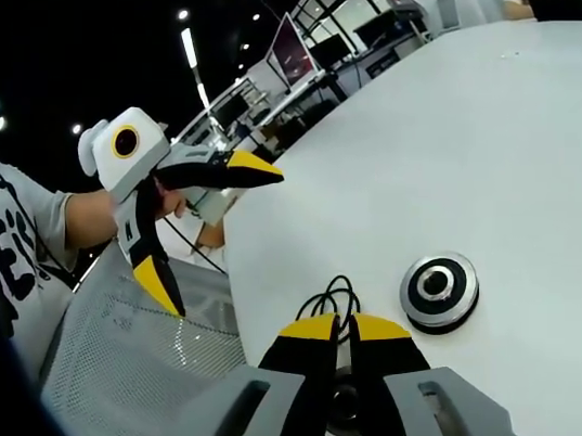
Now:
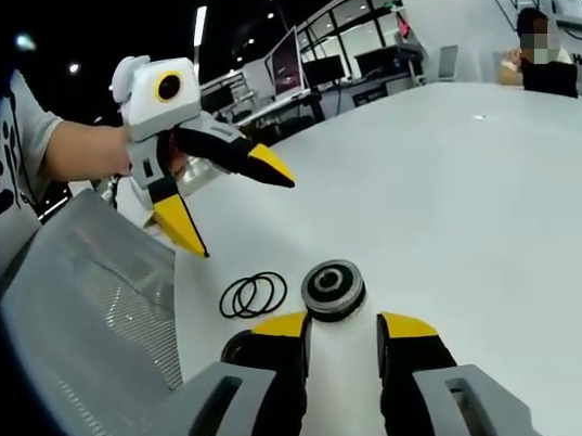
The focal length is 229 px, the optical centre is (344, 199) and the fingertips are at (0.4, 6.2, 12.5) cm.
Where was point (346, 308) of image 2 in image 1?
[461, 316]
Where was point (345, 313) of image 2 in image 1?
[456, 323]
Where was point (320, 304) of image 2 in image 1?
[429, 316]
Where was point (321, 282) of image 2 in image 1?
[426, 287]
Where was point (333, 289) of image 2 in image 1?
[444, 295]
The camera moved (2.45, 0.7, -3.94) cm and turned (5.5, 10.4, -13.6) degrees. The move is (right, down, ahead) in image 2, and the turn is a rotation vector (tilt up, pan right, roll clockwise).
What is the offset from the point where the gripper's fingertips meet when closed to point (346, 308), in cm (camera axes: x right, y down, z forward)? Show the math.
Match in image 1: (461, 316)
Lens distortion: too large to triangulate
Depth ≈ 13.2 cm
Right of the camera ≈ 0.1 cm
Down from the camera ≈ 6.8 cm
Offset = (right, down, depth) - fingertips = (0.1, 6.8, 13.2) - (0.4, 6.2, 12.5) = (-0.3, 0.6, 0.7) cm
Between the fingers? maybe
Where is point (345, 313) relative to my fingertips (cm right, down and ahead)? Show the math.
Match in image 1: (456, 323)
Lens distortion: too large to triangulate
Depth ≈ 13.3 cm
Right of the camera ≈ 0.0 cm
Down from the camera ≈ 7.3 cm
Offset = (right, down, depth) - fingertips = (0.0, 7.3, 13.3) - (0.4, 6.2, 12.5) = (-0.4, 1.1, 0.8) cm
Between the fingers? maybe
